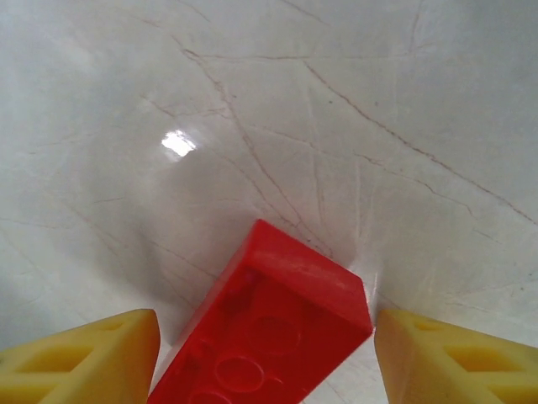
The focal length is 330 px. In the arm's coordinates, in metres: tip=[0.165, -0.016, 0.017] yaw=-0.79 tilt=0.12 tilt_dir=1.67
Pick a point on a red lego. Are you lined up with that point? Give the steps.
Red lego: at (277, 320)
Where the gripper would land: (266, 328)
Offset right in the image: about 0.003 m
Offset up in the image: about 0.016 m
Image right, in the arm's axes = (cos(yaw), sin(yaw)) = (cos(-0.79), sin(-0.79)) = (0.704, -0.710)
Image up, in the arm's axes = (-sin(yaw), cos(yaw)) = (0.710, 0.704)
Move = offset right * image right + offset up * image up = 0.003 * (0.704, -0.710) + 0.016 * (0.710, 0.704) = (0.013, 0.009) m
New position = tip + move = (0.165, -0.016) + (0.013, 0.009) = (0.178, -0.007) m
Distance to move = sqrt(0.013^2 + 0.009^2) = 0.016 m
Lined up (within 0.02 m)? 0.016 < 0.02, so yes
